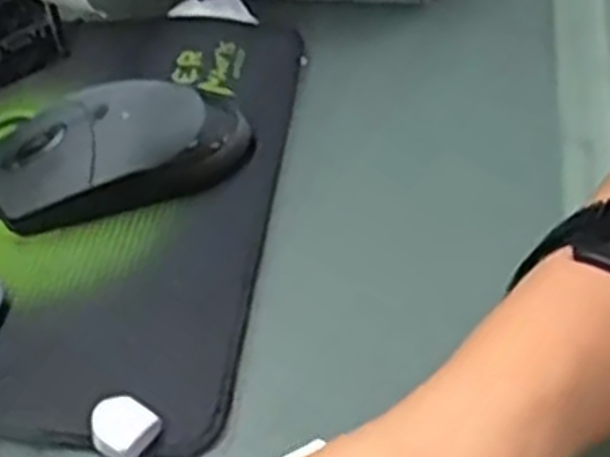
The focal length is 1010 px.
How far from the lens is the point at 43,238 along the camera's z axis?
0.418 meters

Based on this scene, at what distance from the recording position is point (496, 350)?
0.902 ft

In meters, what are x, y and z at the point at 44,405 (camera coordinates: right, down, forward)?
(-0.094, 0.064, 0.356)

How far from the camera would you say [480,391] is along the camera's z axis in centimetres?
26.1

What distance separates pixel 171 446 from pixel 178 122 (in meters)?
0.142

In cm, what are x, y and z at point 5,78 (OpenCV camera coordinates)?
(-14.8, -7.4, 48.8)

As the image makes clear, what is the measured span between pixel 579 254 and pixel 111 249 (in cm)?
19.3

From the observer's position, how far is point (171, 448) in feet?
1.130

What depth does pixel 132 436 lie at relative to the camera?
0.338 meters

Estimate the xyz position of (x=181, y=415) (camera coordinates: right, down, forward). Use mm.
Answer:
(-44, 66, 351)

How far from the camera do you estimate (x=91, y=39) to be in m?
0.507

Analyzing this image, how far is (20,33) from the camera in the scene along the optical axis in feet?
1.587

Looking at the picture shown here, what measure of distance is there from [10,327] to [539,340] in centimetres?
20.3

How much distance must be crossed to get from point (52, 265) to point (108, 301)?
0.108 feet

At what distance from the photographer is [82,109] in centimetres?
42.1

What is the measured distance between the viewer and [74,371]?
14.37 inches
